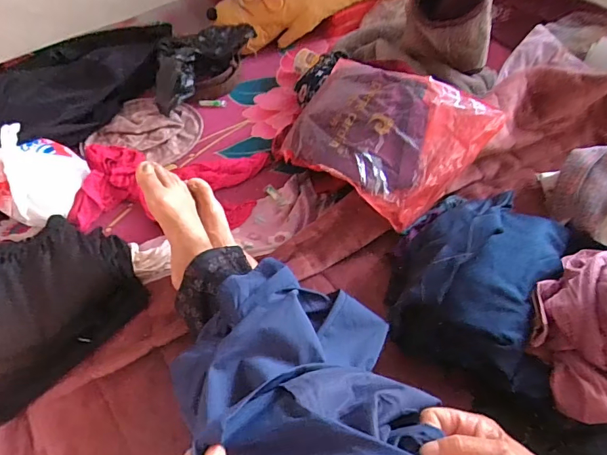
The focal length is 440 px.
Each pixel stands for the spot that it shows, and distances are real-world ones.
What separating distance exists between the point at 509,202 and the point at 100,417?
729 millimetres

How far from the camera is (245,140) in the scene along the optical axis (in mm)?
1061

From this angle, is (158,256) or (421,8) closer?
(158,256)

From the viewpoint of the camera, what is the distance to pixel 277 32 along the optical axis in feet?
4.170

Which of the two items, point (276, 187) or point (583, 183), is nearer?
point (583, 183)

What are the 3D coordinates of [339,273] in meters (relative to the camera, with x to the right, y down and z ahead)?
(0.064, 0.082, 0.772)

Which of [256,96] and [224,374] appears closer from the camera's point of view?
[224,374]

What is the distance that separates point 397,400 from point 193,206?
0.427 m

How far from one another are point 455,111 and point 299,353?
55.2 cm

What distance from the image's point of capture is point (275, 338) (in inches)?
20.35

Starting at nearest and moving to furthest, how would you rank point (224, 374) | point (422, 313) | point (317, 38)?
point (224, 374), point (422, 313), point (317, 38)

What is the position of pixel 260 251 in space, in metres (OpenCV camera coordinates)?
(-0.078, 0.044, 0.795)

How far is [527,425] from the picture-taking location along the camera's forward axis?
1.865 ft

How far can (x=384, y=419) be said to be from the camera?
0.387 metres

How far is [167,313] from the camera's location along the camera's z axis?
72.4 cm

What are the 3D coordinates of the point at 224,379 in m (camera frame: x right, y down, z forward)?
(-0.089, 0.173, 0.493)

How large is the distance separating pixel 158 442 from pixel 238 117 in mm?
771

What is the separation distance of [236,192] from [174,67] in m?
0.391

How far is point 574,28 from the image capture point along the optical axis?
1.196 m

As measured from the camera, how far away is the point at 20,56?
121.3 centimetres

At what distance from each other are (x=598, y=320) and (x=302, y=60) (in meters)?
0.917

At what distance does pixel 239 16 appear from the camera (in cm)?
125.2

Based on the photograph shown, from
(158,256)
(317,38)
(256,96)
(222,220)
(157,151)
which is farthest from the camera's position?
(317,38)
